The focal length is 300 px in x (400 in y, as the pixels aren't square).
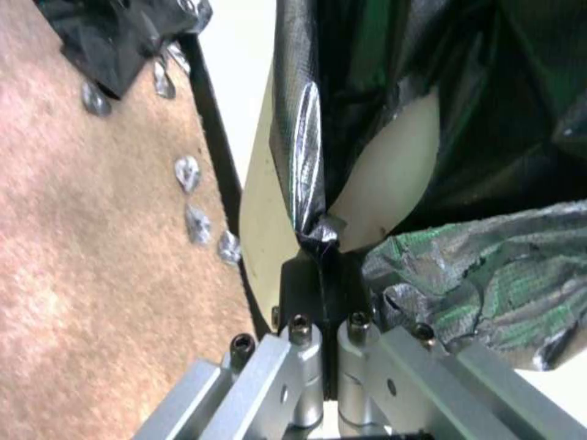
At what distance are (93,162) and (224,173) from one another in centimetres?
28.3

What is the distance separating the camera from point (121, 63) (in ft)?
1.618

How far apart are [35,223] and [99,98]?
197 millimetres

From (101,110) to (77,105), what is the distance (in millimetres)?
34

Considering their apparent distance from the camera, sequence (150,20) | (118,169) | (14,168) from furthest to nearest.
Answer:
(150,20), (118,169), (14,168)

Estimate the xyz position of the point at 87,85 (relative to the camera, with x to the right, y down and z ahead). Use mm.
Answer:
(-310, -155, 443)

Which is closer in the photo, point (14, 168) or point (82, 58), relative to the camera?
point (14, 168)

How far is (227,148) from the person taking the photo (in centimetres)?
66.9

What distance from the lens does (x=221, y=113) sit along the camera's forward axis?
2.244 feet

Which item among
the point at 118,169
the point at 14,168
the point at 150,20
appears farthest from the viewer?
the point at 150,20

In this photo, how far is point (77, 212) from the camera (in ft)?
1.190

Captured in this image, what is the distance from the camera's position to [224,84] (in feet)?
2.251

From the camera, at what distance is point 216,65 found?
2.298ft

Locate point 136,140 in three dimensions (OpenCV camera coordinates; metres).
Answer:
(-0.258, -0.102, 0.489)

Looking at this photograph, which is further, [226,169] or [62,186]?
[226,169]

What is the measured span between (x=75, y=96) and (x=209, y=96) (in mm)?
314

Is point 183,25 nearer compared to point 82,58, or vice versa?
point 82,58

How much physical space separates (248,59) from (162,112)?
0.206m

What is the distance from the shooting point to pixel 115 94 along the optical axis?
47.5 centimetres

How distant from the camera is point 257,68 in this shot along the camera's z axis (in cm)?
64.2

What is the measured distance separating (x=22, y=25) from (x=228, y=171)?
0.363 meters

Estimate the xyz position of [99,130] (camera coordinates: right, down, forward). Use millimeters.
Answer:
(-285, -103, 435)

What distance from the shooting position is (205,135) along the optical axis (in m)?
0.669
